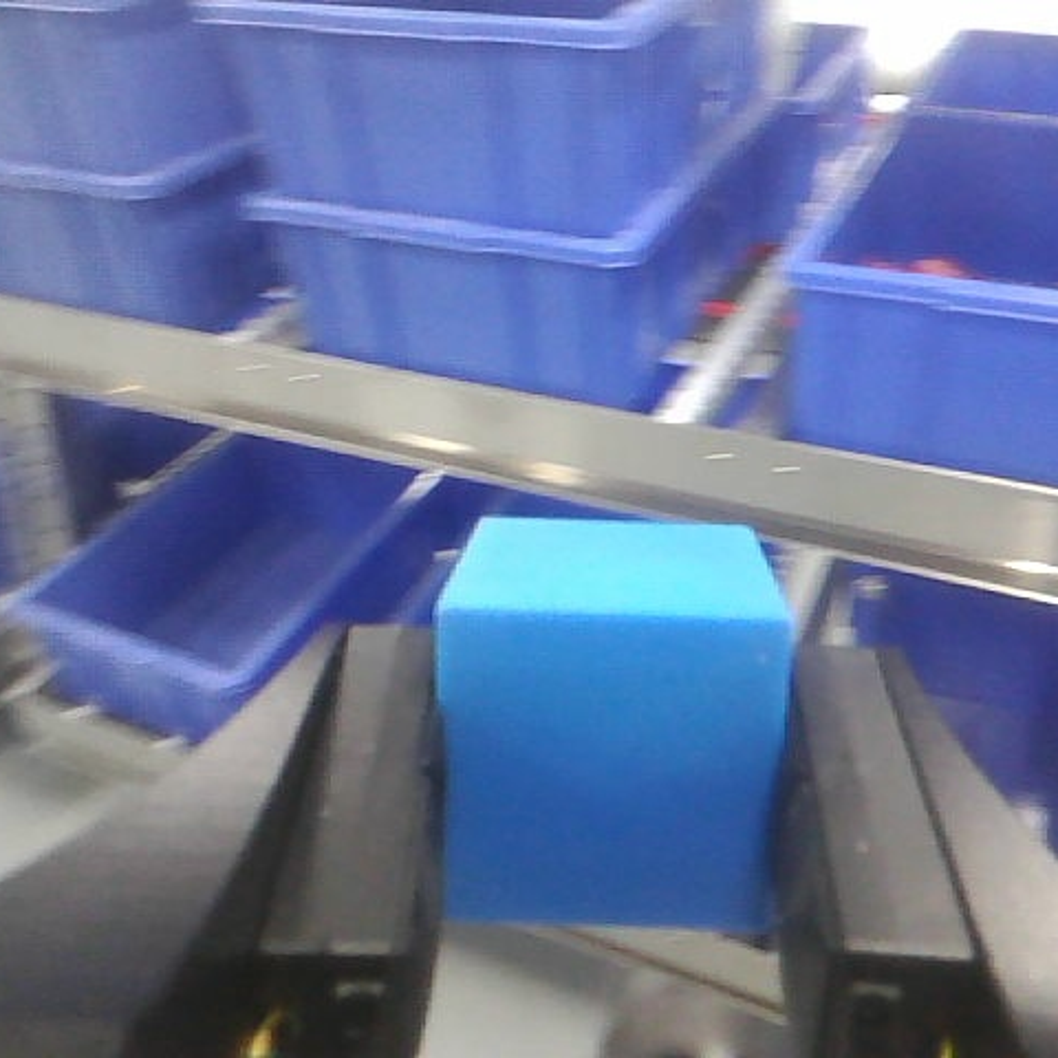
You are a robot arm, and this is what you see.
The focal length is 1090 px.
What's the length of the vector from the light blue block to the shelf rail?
Best guess: 868 millimetres.
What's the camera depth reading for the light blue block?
Around 103 millimetres.
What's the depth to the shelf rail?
I'd estimate 970 millimetres.
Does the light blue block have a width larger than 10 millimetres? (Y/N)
Y
